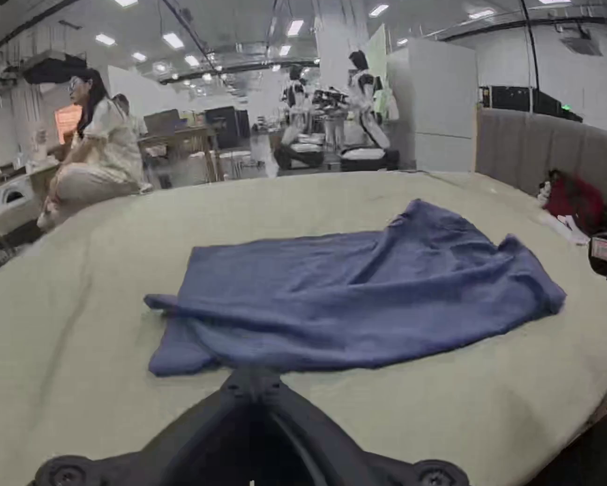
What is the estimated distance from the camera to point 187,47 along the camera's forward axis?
5888mm

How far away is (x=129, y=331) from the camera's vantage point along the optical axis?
0.289 m

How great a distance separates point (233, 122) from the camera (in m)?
6.822

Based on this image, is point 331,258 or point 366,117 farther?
point 366,117

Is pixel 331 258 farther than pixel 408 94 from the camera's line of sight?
No

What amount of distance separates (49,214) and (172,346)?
138.1 cm

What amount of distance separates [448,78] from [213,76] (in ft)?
21.323

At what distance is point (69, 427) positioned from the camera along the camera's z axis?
14.7 centimetres

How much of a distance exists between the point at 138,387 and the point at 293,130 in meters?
3.892

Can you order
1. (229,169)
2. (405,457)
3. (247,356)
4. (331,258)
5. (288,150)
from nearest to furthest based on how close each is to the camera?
1. (405,457)
2. (247,356)
3. (331,258)
4. (229,169)
5. (288,150)

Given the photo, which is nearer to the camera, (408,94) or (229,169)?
(229,169)

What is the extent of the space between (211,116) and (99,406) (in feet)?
25.393

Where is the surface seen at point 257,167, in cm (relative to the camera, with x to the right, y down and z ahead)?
(-70.7, -120.1, 409.1)

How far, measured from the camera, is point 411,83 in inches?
109.13

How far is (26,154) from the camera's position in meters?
3.770

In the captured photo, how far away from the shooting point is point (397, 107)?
3275 mm

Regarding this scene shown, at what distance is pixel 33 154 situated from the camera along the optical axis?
3.938 meters

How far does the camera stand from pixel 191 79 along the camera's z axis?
6.428 m

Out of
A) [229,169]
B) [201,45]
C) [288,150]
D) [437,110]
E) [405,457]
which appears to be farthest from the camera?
[201,45]

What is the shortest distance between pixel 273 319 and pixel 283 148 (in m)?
3.624

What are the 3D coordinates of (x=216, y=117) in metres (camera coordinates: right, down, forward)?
(-2.268, -3.547, 6.635)

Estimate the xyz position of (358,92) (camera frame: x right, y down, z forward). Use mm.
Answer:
(687, -1704, 2744)

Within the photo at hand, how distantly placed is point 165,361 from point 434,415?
0.922 ft
